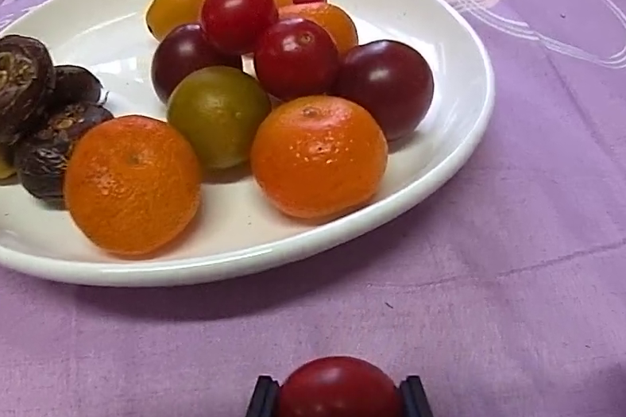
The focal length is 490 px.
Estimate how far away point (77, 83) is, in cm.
16.7
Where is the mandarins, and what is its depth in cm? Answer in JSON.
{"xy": [133, 184], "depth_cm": 13.1}
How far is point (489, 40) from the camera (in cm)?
25.5
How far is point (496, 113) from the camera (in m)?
0.22
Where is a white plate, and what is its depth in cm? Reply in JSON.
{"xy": [447, 147], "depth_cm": 16.0}
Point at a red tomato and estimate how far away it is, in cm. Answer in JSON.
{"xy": [338, 411], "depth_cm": 10.5}
